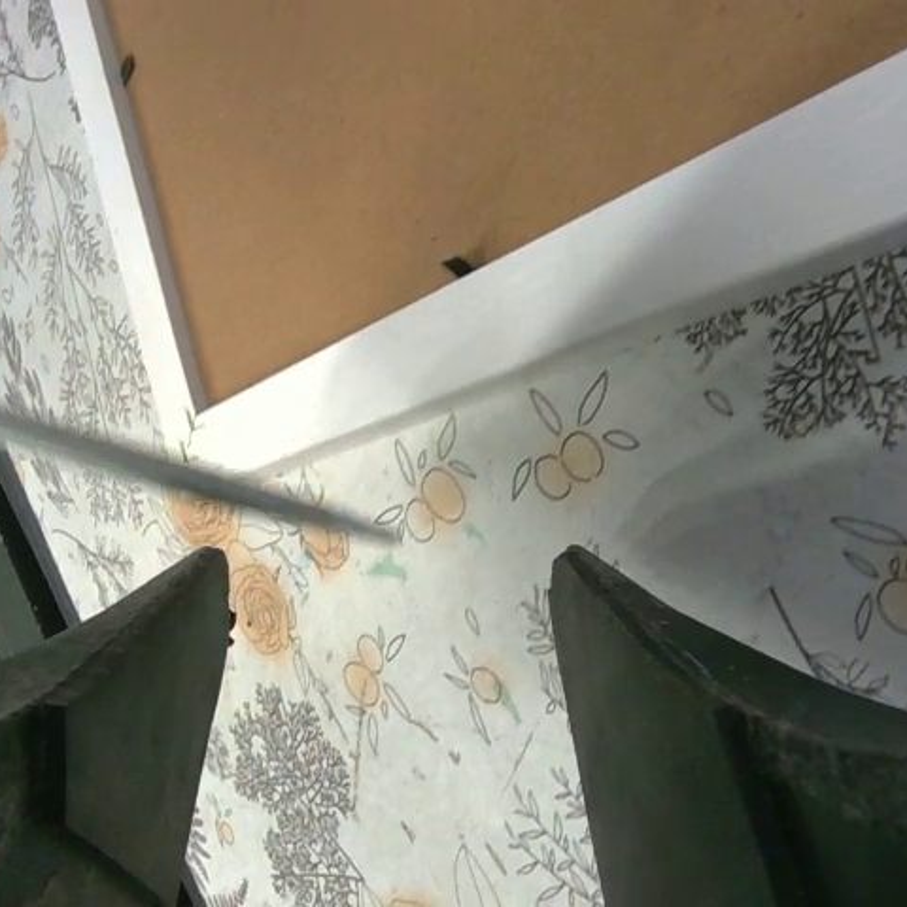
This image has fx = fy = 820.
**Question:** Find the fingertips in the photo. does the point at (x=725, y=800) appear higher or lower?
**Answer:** lower

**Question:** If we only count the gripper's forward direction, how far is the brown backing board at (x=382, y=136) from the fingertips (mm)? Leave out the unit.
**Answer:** 61

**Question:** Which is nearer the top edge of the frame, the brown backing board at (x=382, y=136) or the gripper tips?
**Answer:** the brown backing board at (x=382, y=136)

